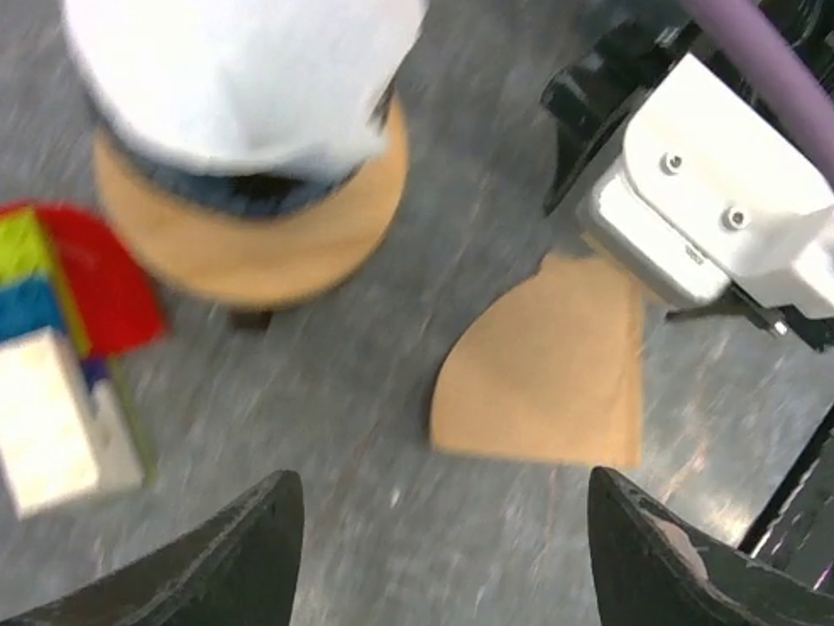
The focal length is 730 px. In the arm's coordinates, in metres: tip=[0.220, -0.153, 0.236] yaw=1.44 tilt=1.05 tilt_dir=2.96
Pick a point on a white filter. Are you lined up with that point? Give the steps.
White filter: at (237, 71)
Spot straight below the gripper: (407, 500)
Offset right in the picture ≈ -0.053 m
Offset up in the picture ≈ 0.114 m
Picture right, in the arm's axes = (cos(yaw), sin(yaw)) = (cos(1.44), sin(1.44)) = (0.130, 0.991)
Picture up, in the arm's axes = (-sin(yaw), cos(yaw)) = (-0.991, 0.130)
Move = offset right × picture right + offset up × picture up = -0.053 × (0.130, 0.991) + 0.114 × (-0.991, 0.130) = (-0.120, -0.038) m
Target = tip + move = (0.220, -0.153) + (-0.120, -0.038) = (0.100, -0.191) m
Length of the move = √((-0.120)² + (-0.038)²) = 0.126 m
Lined up (within 0.02 m)? 0.126 ≥ 0.02, so no
